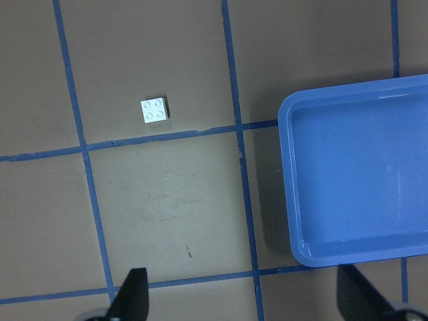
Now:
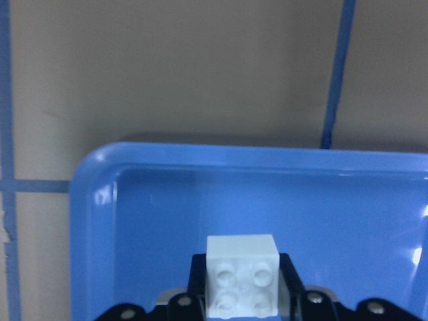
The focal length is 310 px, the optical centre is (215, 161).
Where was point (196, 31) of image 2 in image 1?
[321, 34]
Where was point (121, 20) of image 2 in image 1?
[285, 37]
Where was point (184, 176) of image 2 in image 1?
[324, 108]
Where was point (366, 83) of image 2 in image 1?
[414, 41]
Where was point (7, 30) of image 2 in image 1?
[234, 53]
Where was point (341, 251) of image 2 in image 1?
[419, 137]
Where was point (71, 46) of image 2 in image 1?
[263, 54]
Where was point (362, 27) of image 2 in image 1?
[406, 13]
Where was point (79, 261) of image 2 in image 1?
[285, 153]
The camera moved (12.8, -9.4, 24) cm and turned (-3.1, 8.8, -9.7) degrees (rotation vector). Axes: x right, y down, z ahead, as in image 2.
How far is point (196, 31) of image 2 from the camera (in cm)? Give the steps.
In image 1: (321, 34)
Lens distortion: small
Without the rotation = (321, 34) rotated by (3.1, -8.8, 9.7) degrees = (292, 36)
Parallax in x = 292 − 196 = 96 px
Pixels from centre = 292 − 215 = 77 px
Depth = (focal length × move right − pixels from centre × move ahead) / parallax = (310 × 12.8 − 77 × 24) / 96 = (3968 − 1848) / 96 = 2120 / 96 = 22.1 cm
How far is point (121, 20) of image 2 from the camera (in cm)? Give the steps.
In image 1: (285, 37)
Lens distortion: small
Without the rotation = (285, 37) rotated by (3.1, -8.8, 9.7) degrees = (258, 31)
Parallax in x = 258 − 121 = 137 px
Pixels from centre = 258 − 215 = 43 px
Depth = (focal length × move right − pixels from centre × move ahead) / parallax = (310 × 12.8 − 43 × 24) / 137 = (3968 − 1032) / 137 = 2936 / 137 = 21.4 cm
